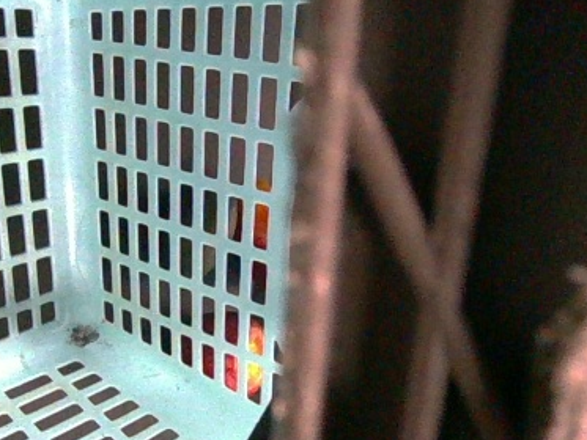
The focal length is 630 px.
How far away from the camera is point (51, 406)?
0.318 meters

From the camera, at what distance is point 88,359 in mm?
351

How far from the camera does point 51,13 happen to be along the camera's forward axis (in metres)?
0.305

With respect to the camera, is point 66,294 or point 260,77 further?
point 66,294

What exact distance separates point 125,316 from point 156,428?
2.87 inches

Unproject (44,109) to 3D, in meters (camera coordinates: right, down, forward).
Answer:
(-0.125, -0.056, 0.318)

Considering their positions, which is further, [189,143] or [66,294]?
[66,294]

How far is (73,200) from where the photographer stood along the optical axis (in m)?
0.345

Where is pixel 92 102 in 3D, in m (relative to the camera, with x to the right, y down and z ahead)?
(-0.101, -0.059, 0.320)

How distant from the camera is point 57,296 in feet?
1.166

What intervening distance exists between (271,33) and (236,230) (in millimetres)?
87

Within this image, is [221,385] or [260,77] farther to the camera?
[221,385]

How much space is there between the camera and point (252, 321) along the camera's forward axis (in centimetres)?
28.7

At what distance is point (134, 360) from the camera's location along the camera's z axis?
34.8 cm

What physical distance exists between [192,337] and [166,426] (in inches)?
1.79

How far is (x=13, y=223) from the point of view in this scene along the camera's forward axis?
32.4cm

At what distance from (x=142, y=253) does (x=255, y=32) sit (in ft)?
0.455

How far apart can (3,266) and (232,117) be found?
15.3 centimetres

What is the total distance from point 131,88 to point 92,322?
0.144 m

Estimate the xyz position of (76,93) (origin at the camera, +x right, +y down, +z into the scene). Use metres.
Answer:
(-0.110, -0.064, 0.321)

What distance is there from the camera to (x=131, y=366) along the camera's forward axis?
1.131 ft
